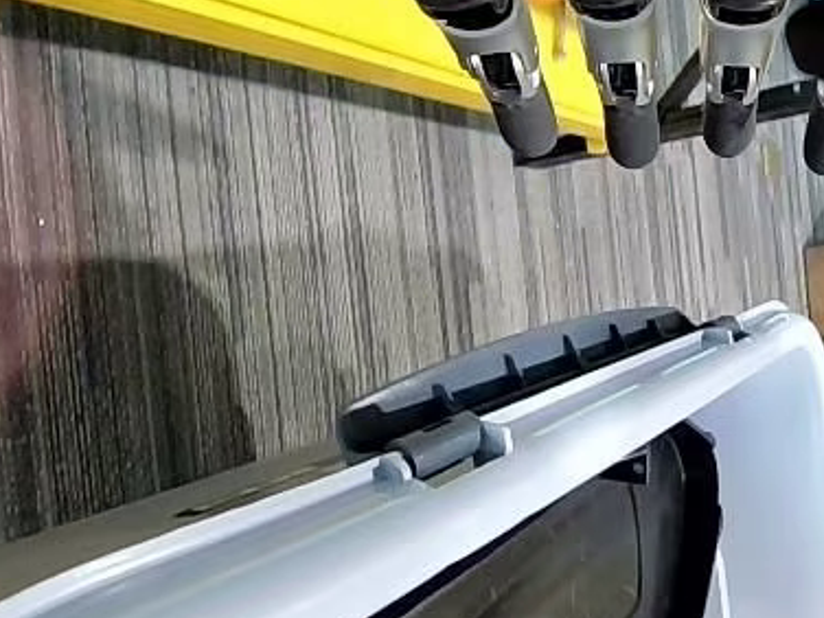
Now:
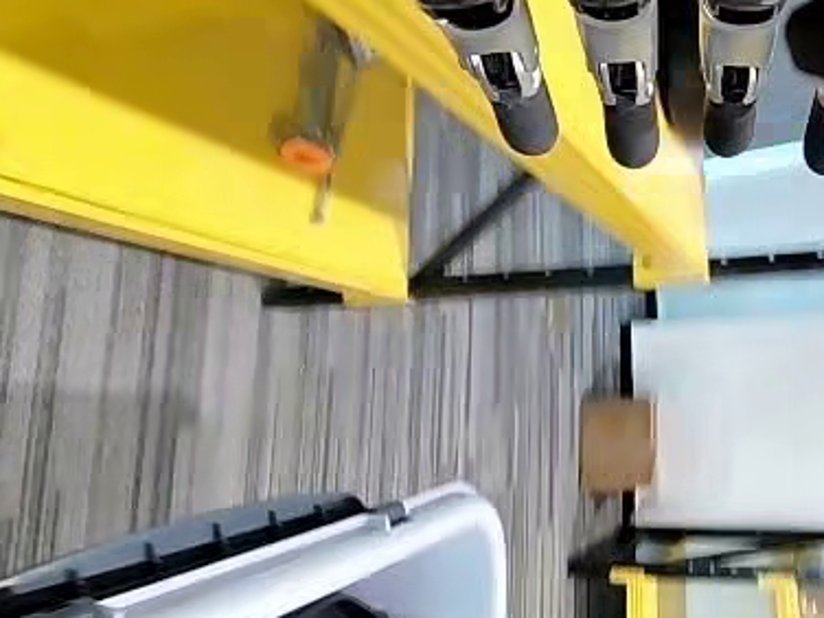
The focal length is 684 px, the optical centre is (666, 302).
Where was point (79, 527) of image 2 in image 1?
[407, 376]
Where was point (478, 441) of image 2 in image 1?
[716, 292]
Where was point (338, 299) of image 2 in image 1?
[581, 150]
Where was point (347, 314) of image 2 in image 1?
[586, 174]
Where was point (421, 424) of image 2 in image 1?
[664, 275]
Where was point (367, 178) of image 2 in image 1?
hidden
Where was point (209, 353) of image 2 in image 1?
[478, 213]
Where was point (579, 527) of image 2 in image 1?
hidden
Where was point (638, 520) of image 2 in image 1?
out of view
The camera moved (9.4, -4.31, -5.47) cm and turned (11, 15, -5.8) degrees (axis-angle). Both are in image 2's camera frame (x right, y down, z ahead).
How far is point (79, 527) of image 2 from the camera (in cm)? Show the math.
In image 1: (407, 376)
Lens distortion: small
Without the rotation = (407, 376) rotated by (-11, -15, 5.8) degrees = (141, 494)
Parallax in x = 141 − 79 = 62 px
Pixels from centre = 141 − 666 = -525 px
Depth = (focal length × move right − pixels from centre × move ahead) ÷ parallax = (684 × 9.4 − (-525) × (-5.47)) ÷ 62 = (6429.6 − 2871.75) ÷ 62 = 3557.85 ÷ 62 = 57.4 cm
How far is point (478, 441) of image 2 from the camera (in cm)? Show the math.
In image 1: (716, 292)
Lens distortion: small
Without the rotation = (716, 292) rotated by (-11, -15, 5.8) degrees = (528, 422)
Parallax in x = 528 − 478 = 50 px
Pixels from centre = 528 − 666 = -138 px
Depth = (focal length × move right − pixels from centre × move ahead) ÷ parallax = (684 × 9.4 − (-138) × (-5.47)) ÷ 50 = (6429.6 − 754.86) ÷ 50 = 5674.74 ÷ 50 = 113.5 cm
